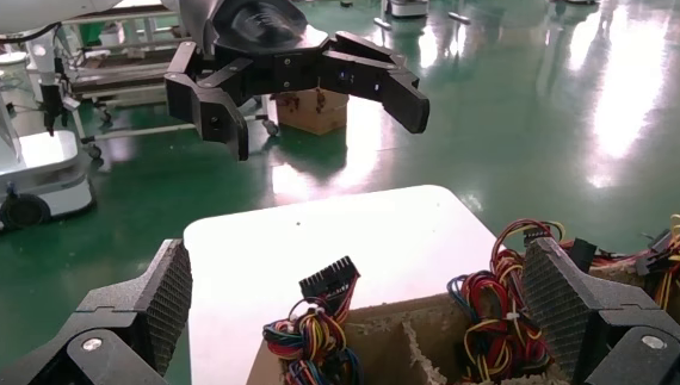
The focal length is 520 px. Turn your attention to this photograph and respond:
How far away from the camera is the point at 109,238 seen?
7.002ft

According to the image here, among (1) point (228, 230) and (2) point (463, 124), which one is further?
(2) point (463, 124)

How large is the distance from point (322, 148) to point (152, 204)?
1.023m

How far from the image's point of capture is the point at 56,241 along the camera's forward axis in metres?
2.104

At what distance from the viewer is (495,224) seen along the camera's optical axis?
233.5cm

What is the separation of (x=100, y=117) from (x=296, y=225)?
264.8 centimetres

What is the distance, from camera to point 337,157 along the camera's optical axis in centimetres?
288.0

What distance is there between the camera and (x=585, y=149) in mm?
2957

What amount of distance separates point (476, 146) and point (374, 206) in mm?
2056

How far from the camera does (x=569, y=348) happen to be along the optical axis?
0.394 ft

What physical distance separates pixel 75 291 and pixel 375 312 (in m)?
1.749

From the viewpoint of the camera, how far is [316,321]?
0.387 m

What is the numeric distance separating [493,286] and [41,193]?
2.188m

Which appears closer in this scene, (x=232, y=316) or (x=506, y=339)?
(x=506, y=339)

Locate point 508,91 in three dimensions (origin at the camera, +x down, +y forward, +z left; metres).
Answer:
(-0.704, 3.733, -1.176)

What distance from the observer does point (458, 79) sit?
12.903 feet

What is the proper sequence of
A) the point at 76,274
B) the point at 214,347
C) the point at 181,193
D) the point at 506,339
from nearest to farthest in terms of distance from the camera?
the point at 506,339 → the point at 214,347 → the point at 76,274 → the point at 181,193

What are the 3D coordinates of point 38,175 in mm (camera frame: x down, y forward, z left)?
(-69, 2075, 1230)

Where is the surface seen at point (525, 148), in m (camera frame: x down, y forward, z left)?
(-0.242, 2.954, -1.029)

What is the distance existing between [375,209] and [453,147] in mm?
2025

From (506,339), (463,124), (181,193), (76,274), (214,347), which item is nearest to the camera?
(506,339)

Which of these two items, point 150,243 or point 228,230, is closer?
point 228,230

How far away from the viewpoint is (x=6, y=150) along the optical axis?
75.58 inches
